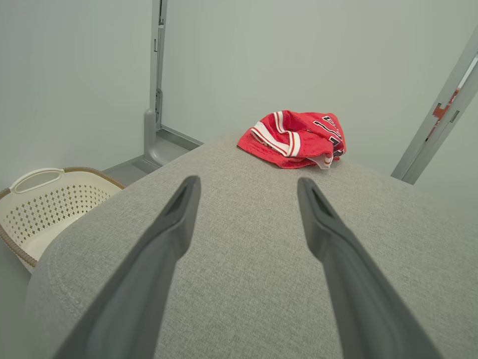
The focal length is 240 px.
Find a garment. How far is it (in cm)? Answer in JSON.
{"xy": [295, 140], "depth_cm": 42.2}
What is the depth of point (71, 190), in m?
0.65
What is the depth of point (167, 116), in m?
1.12
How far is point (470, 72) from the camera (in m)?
0.60
